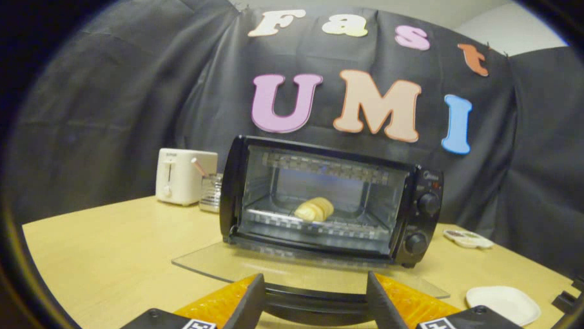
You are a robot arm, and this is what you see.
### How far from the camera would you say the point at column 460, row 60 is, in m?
About 0.752 m.

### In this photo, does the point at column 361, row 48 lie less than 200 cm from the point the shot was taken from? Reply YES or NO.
YES.

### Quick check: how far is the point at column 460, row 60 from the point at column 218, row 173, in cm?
About 144.8 cm.

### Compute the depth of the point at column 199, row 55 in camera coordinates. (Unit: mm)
About 917 mm.

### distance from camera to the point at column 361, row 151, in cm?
About 81.7 cm.

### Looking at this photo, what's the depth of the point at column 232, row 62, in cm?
About 95.8 cm.

